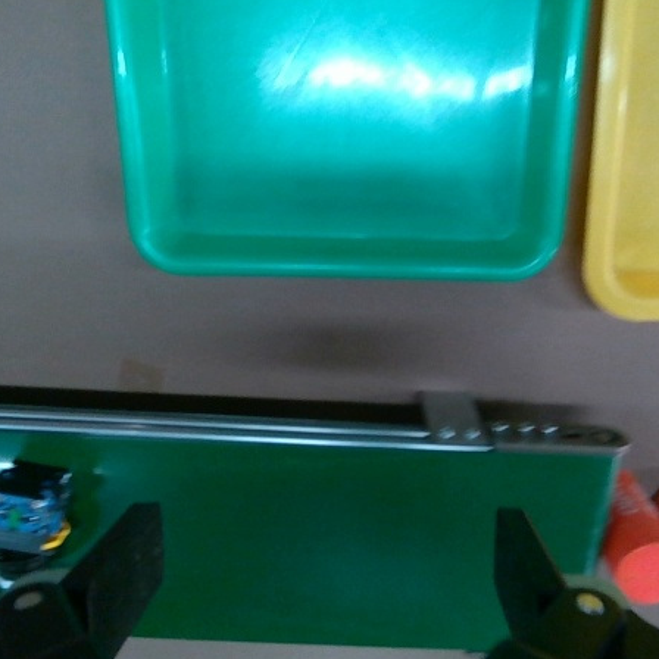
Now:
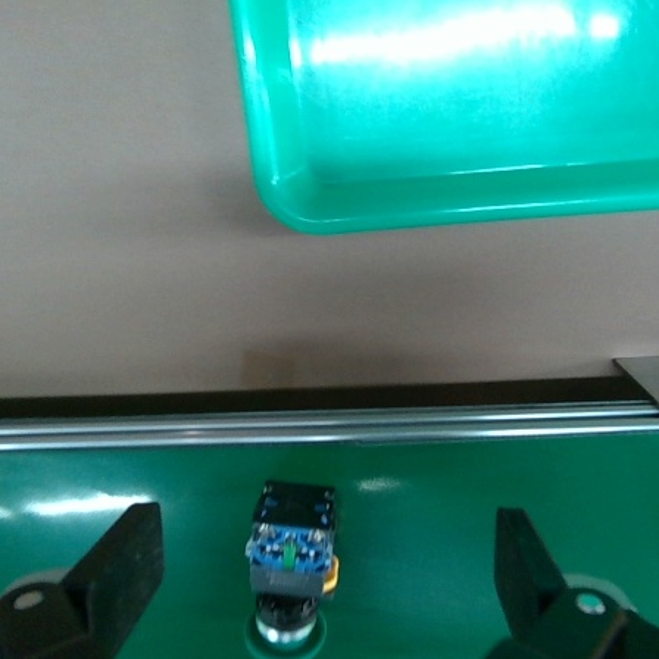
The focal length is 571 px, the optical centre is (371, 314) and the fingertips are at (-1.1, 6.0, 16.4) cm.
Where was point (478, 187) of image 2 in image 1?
[308, 249]
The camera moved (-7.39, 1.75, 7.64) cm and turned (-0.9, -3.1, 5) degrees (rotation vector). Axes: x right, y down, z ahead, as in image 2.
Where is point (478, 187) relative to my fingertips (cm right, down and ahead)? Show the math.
Match in image 1: (308, 249)
Lens distortion: small
With the camera's turn undone = (308, 249) rotated by (0.9, 3.1, -5) degrees = (333, 245)
Parallax in x = 333 - 478 = -145 px
Pixels from centre = 333 - 371 = -38 px
Depth = (focal length * move right - pixels from centre * move ahead) / parallax = (571 * (-7.39) - (-38) * 7.64) / (-145) = (-4219.69 - (-290.32)) / (-145) = -3929.37 / (-145) = 27.1 cm
Right of the camera = (x - centre x) * depth / focal length = (478 - 371) * 27.1 / 571 = 5.1 cm
Down from the camera = (y - centre y) * depth / focal length = (187 - 314) * 27.1 / 571 = -6.0 cm
Offset = (right, down, depth) - fingertips = (5.1, -6.0, 27.1) - (-1.1, 6.0, 16.4) = (6.2, -12.0, 10.7) cm
If I closed now, would that point be between the fingertips? no
